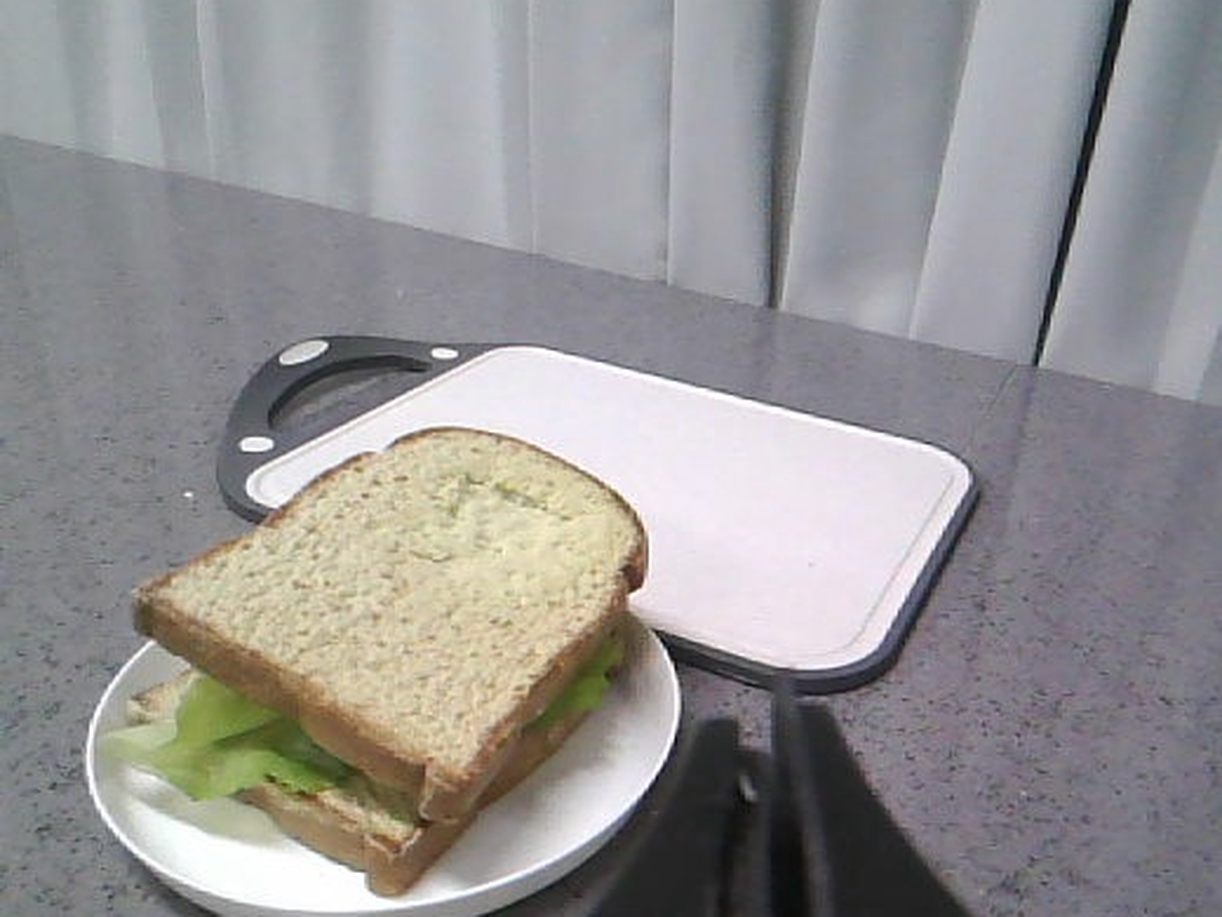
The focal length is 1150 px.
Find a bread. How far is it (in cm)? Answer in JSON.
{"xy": [419, 600], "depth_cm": 36.4}
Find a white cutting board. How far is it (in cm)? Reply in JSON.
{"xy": [802, 530], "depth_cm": 54.4}
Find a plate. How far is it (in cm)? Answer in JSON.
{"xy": [217, 852], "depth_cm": 34.4}
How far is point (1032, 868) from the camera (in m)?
0.375
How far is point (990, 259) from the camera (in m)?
0.777
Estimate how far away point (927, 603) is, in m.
0.510
